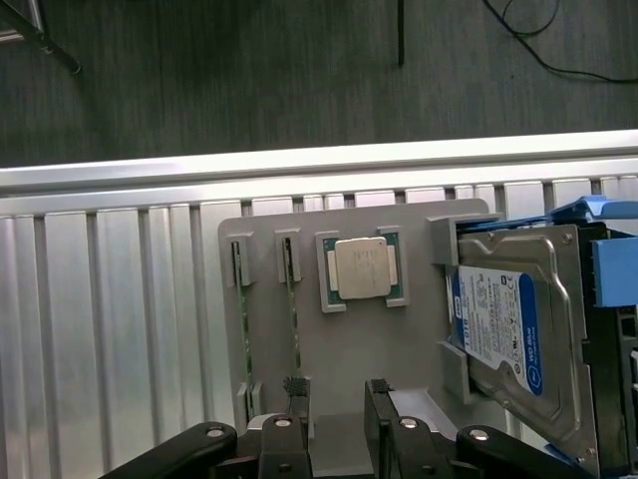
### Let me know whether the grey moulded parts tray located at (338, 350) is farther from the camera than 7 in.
Yes.

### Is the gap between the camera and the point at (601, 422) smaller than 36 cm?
Yes.

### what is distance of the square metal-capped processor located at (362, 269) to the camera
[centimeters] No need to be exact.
28

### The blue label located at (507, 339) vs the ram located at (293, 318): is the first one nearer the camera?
Yes.

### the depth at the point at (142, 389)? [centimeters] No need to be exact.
30

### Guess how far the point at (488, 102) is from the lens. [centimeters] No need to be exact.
118

